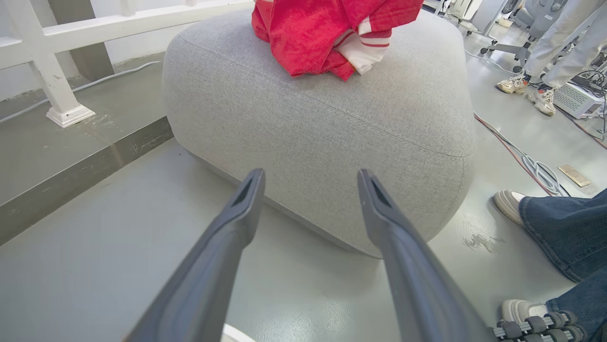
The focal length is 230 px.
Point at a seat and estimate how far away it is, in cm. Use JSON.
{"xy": [308, 123], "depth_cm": 32.6}
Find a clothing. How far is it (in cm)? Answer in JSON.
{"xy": [312, 33], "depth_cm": 29.4}
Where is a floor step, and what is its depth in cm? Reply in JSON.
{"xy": [85, 166], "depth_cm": 46.3}
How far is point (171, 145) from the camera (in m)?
0.63
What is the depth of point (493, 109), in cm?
128.2
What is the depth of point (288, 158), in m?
0.36
